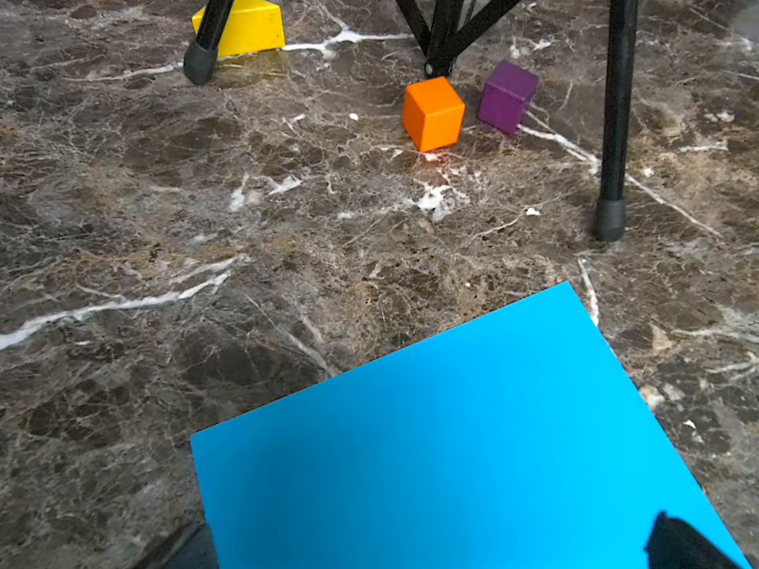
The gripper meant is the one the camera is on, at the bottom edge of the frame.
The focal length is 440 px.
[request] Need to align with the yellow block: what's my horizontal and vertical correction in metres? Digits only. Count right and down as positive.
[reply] (-0.122, -0.098)
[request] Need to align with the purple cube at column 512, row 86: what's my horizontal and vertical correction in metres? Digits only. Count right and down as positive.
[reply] (0.059, -0.067)
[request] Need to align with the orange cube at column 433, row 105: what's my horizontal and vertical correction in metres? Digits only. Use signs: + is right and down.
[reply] (0.006, -0.058)
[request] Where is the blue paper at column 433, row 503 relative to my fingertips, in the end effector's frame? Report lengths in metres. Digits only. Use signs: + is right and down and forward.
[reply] (0.004, 0.079, 0.072)
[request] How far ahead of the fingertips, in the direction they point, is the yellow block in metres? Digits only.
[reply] 0.297
